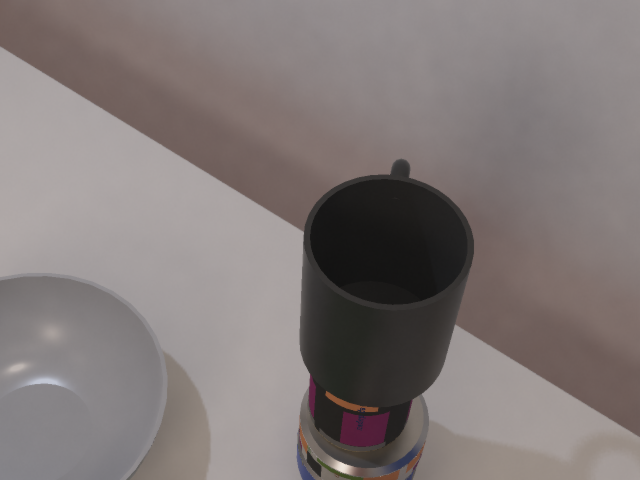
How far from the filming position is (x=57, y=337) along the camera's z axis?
28.14 inches

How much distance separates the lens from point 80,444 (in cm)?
68.0

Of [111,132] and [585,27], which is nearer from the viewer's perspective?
[585,27]

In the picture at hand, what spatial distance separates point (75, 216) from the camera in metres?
0.812

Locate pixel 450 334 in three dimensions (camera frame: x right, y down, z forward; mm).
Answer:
(65, 47, 481)

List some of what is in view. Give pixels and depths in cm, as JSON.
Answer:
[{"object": "mug", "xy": [382, 263], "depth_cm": 52.9}]

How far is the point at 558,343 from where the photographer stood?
2.854 ft

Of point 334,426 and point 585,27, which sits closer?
point 334,426

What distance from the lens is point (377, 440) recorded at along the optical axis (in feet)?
1.975

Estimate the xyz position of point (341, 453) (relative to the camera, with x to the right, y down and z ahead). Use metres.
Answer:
(0.014, 0.136, 0.615)

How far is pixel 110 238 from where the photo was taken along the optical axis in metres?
0.800

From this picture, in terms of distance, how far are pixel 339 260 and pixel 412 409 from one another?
16.3 centimetres

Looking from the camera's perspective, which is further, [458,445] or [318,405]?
[458,445]

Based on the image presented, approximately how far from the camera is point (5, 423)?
27.08 inches

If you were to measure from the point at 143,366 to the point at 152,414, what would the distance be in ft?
0.132

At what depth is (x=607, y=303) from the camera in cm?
79.4

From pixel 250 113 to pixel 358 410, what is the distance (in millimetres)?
438

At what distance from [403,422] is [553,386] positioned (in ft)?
0.570
